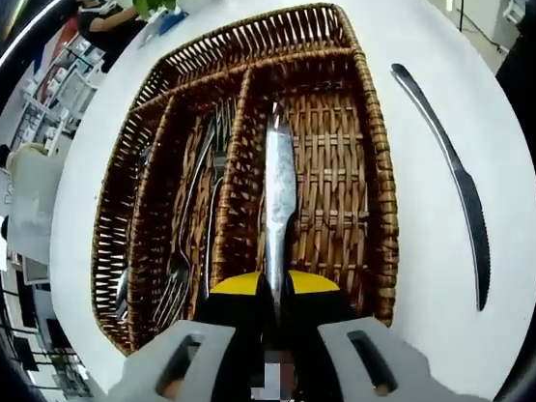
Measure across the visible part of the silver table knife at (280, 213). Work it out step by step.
True span ≈ 1.7 cm
Edge pixels: (266, 213), (293, 213)
Apparent span = 293 - 266 = 27 px
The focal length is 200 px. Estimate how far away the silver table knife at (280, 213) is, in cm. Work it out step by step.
Depth = focal length * true span / apparent span = 200 * 1.7 / 27 = 12.6 cm
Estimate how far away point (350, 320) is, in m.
0.060
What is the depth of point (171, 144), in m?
0.174
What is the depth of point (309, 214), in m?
0.131
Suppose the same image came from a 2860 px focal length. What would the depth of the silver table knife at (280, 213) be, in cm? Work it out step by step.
Depth = focal length * true span / apparent span = 2860 * 1.7 / 27 = 180.1 cm
